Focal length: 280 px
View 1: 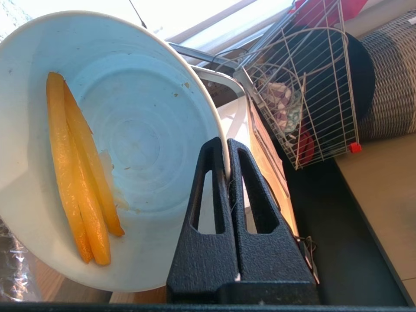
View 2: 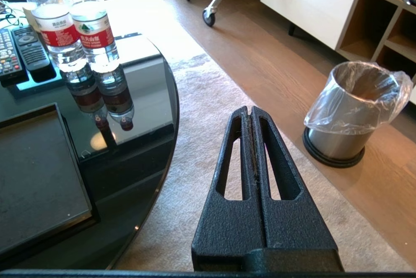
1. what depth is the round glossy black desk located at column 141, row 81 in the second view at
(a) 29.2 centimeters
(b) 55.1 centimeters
(b) 55.1 centimeters
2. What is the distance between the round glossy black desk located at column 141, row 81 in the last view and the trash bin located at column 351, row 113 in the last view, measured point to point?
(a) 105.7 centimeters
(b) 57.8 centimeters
(b) 57.8 centimeters
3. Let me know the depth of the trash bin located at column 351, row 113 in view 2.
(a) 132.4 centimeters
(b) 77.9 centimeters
(b) 77.9 centimeters
